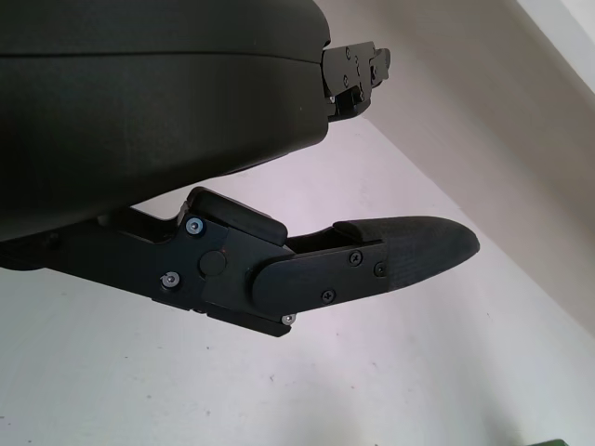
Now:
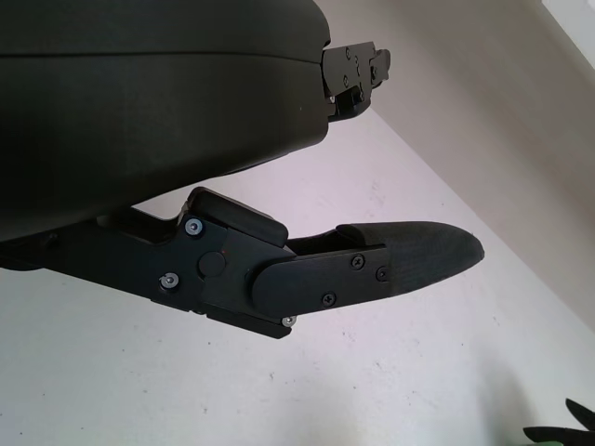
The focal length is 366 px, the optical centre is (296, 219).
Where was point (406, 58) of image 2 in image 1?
[393, 63]
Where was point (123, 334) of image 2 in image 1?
[123, 339]
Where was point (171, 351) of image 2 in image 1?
[172, 356]
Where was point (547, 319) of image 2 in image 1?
[535, 315]
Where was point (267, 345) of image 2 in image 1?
[266, 347]
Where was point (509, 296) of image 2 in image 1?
[499, 295]
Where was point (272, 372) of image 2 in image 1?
[272, 374]
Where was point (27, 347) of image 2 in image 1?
[28, 355]
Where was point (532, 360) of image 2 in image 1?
[522, 357]
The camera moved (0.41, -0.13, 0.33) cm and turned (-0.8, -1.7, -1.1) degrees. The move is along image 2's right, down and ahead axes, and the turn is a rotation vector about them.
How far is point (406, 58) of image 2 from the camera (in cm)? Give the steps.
Same point in image 1: (393, 63)
Lens distortion: small
With the camera's turn undone = (393, 63) rotated by (0.8, 1.7, 1.1) degrees = (408, 58)
Shift in x = 408 - 406 = 2 px, too small to triangulate
Depth: about 48.3 cm
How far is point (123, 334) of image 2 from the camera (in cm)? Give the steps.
Same point in image 1: (123, 339)
Lens distortion: small
With the camera's turn undone = (123, 339) rotated by (0.8, 1.7, 1.1) degrees = (135, 329)
Shift in x = 135 - 123 = 12 px
Pixels from centre = 135 - 296 = -161 px
Depth = (focal length * move right - pixels from centre * move ahead) / shift = (366 * 0.41 - (-161) * 0.33) / 12 = (150.06 - (-53.13)) / 12 = 203.19 / 12 = 16.9 cm
